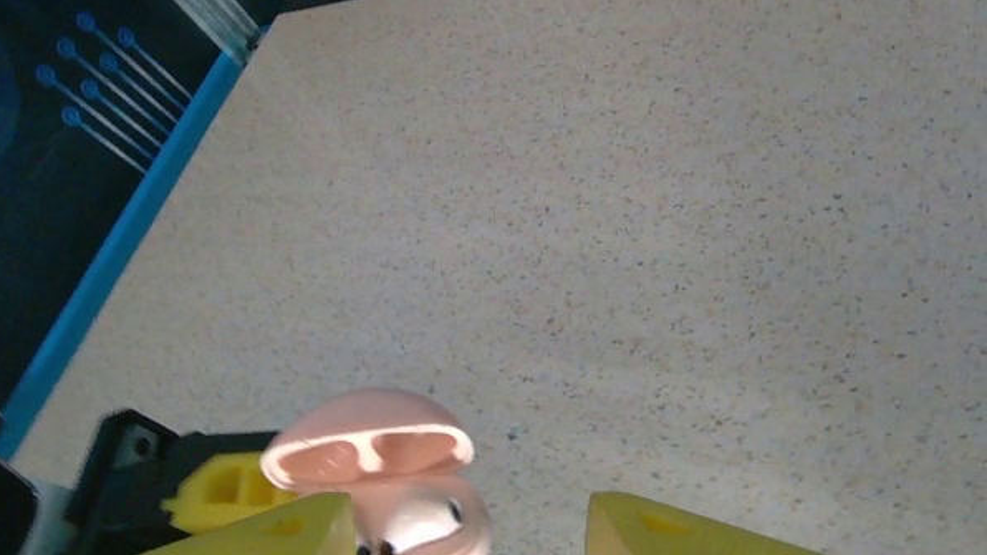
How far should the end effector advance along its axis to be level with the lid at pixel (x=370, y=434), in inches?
1.7 in
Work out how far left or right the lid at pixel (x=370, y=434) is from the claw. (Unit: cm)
Left 2.1 cm
